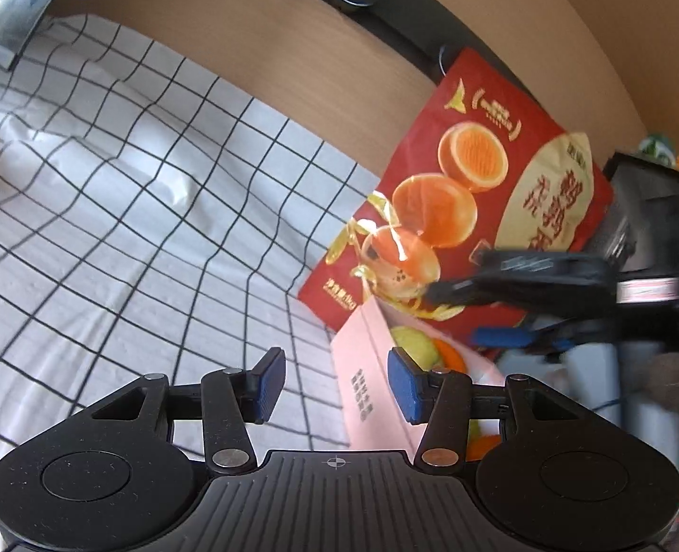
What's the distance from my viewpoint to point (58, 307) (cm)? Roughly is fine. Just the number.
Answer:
16
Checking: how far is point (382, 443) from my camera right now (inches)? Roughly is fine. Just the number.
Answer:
8
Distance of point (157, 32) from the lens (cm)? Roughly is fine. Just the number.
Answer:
29
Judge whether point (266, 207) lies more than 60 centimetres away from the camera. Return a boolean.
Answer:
False
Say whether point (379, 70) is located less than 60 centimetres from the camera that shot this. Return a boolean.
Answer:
True
